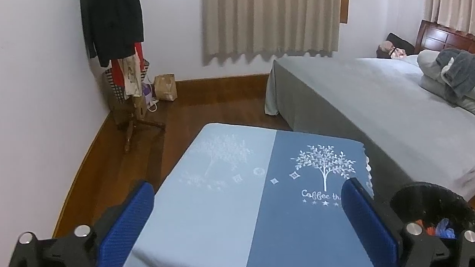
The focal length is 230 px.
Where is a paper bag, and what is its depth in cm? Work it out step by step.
Position in the image: (166, 90)
Edge pixels: (163, 74), (166, 100)
Size in pixels = √((166 − 163)² + (100 − 74)²) = 26 px
Real size ≈ 26.6 cm
Distance from the camera = focal length × real size / size in pixels = 230 × 26.6 / 26 = 235.3 cm
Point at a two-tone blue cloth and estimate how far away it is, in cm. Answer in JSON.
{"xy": [248, 212], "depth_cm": 52.9}
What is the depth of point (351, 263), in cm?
38.4
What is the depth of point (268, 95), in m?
2.116
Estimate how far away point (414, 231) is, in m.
0.066
